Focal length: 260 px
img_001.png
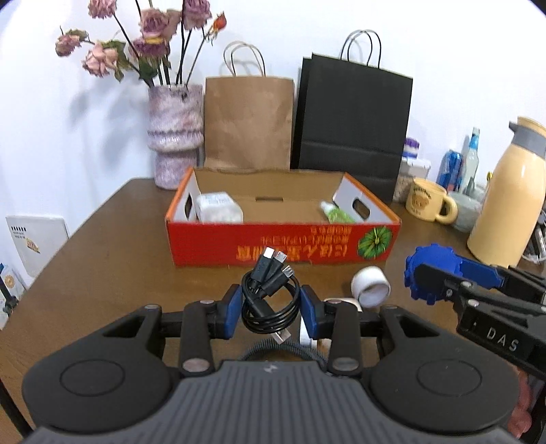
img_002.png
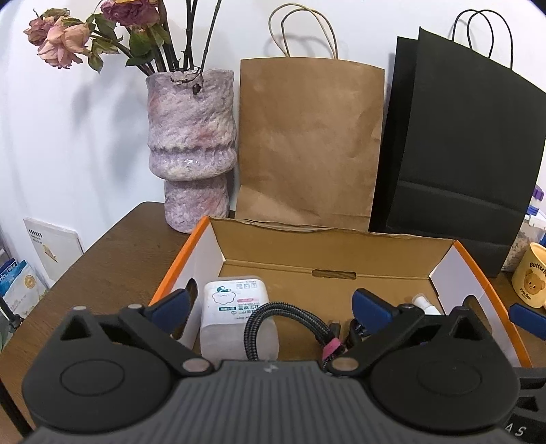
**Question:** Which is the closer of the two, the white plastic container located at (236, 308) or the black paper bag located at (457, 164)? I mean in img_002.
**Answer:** The white plastic container.

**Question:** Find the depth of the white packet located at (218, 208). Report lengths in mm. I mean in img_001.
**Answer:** 398 millimeters.

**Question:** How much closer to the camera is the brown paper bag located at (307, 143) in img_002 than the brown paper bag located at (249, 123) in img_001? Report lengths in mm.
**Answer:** 214 millimeters.

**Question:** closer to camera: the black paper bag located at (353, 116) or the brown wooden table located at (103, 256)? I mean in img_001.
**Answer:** The brown wooden table.

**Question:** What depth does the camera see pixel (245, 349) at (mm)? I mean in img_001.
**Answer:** 229 millimeters.

